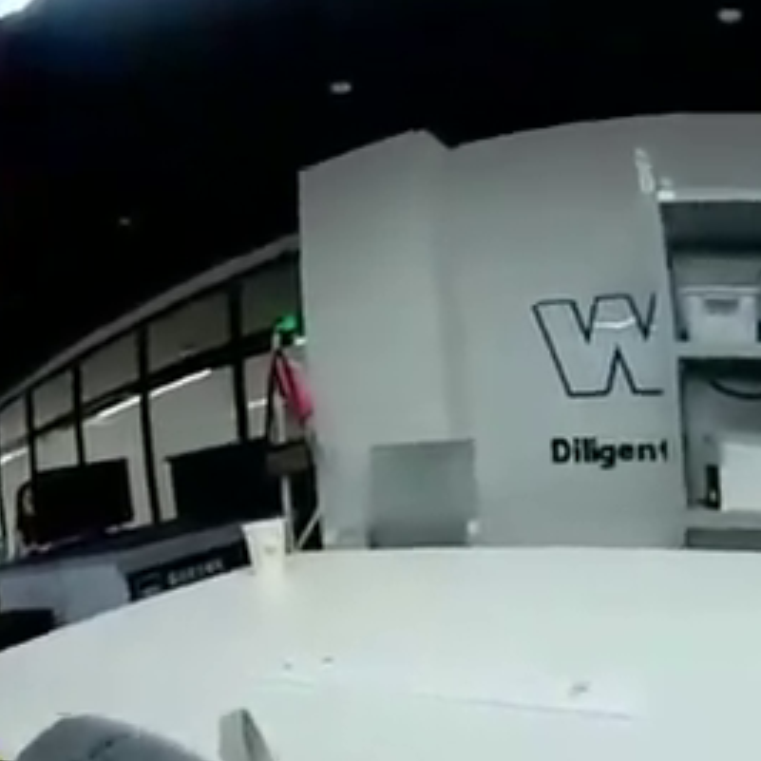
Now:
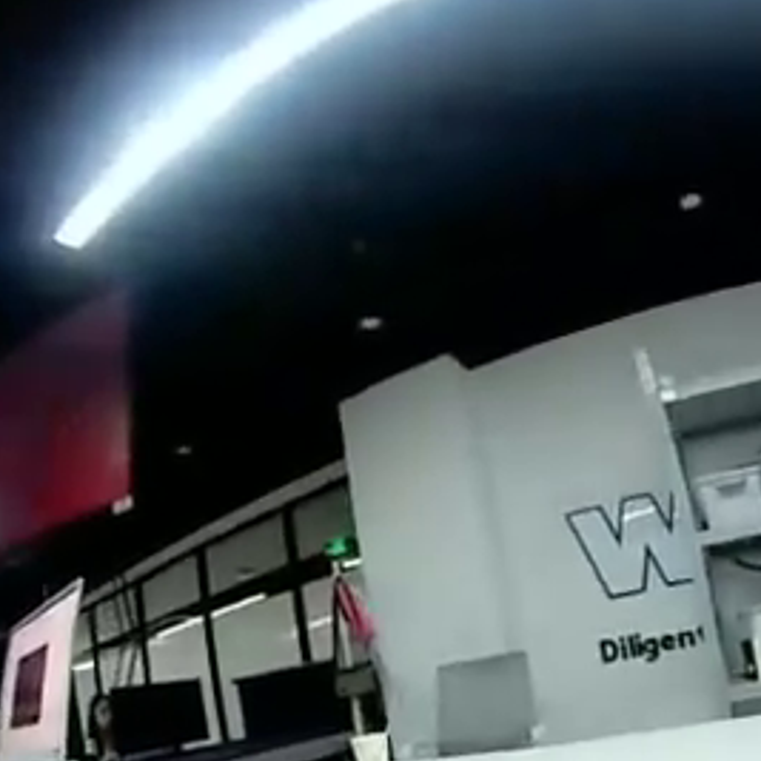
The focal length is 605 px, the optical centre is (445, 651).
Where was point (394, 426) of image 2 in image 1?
[356, 199]
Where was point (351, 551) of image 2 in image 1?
[298, 329]
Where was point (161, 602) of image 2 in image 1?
[98, 382]
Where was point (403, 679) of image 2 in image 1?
[337, 458]
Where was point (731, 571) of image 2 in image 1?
[705, 391]
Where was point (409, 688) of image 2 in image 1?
[342, 467]
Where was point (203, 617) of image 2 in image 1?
[141, 396]
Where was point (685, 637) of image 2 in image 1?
[645, 449]
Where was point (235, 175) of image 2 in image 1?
out of view
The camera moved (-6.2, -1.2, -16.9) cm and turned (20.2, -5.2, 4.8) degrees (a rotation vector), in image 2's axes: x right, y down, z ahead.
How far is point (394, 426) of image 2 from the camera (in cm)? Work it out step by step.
Same point in image 1: (356, 199)
Lens distortion: too large to triangulate
Depth ~ 299.1 cm
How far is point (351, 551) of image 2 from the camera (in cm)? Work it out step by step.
Same point in image 1: (298, 329)
Lens distortion: too large to triangulate
Depth ~ 399.5 cm
